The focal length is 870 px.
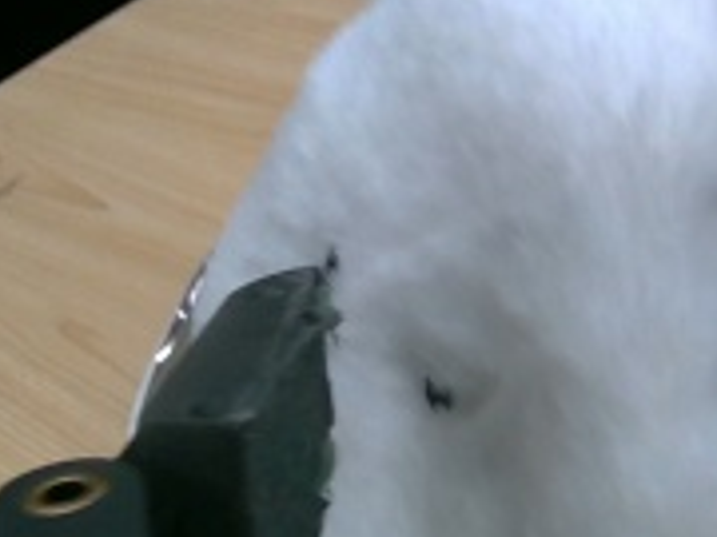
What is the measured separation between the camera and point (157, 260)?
34.8cm

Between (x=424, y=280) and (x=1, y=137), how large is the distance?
0.378m

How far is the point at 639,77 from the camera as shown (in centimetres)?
8.5

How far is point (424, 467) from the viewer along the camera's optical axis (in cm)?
10.2

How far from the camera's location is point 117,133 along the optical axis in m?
0.416

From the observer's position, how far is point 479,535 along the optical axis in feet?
0.310

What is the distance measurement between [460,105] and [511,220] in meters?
0.014

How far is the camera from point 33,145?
0.419 meters

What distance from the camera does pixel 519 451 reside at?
0.298 feet

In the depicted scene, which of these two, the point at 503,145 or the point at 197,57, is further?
the point at 197,57

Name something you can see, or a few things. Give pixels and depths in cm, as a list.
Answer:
- plush (551, 169): 8.6 cm

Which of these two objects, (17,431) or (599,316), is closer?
(599,316)

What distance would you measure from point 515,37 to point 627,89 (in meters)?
0.013

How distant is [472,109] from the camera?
9.3cm

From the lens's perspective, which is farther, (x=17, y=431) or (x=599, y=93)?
(x=17, y=431)

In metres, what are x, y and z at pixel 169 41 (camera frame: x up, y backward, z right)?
(0.118, -0.469, -0.096)

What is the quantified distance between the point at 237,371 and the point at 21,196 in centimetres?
34.1

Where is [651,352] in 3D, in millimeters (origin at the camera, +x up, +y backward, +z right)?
(-8, -84, 29)
